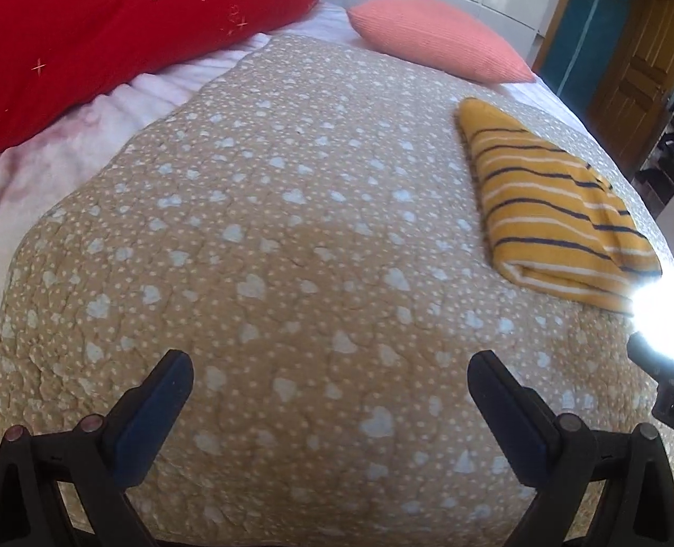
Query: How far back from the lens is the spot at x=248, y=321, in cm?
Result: 16.8 cm
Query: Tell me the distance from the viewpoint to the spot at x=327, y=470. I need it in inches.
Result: 5.7 in
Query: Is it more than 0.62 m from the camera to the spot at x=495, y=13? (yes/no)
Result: Yes
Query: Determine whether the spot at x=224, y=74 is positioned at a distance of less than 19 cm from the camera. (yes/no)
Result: No
